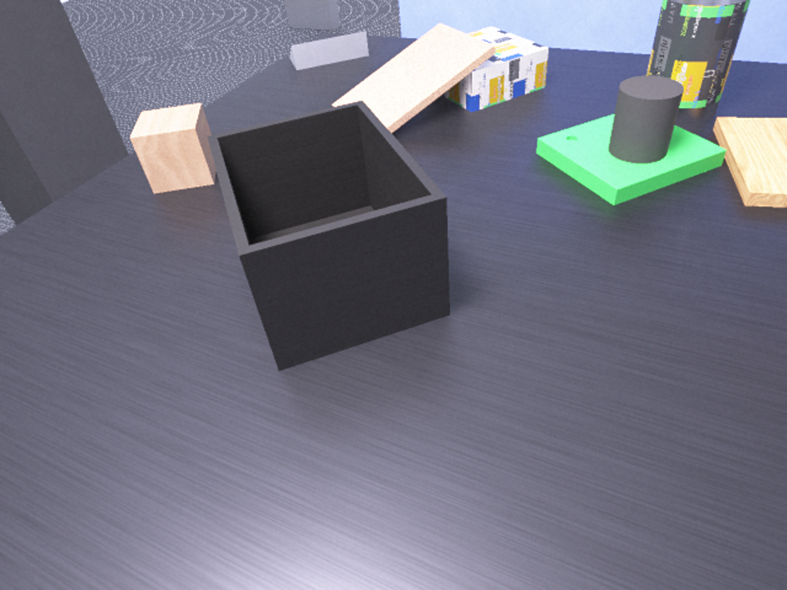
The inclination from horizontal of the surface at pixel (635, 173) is 1°.
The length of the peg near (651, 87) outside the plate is 5.1 centimeters.
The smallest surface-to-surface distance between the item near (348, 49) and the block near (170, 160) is 21.8 centimeters.
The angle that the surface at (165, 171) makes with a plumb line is 0°.
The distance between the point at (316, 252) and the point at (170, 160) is 26.3 centimeters.
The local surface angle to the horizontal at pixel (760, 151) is 0°.
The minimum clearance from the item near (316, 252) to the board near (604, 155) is 15.3 centimeters.
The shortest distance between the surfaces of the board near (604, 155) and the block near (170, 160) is 28.6 centimeters.
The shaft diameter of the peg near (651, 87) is 4.4 centimeters.
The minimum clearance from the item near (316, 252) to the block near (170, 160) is 9.9 centimeters.
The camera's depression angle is 42°.
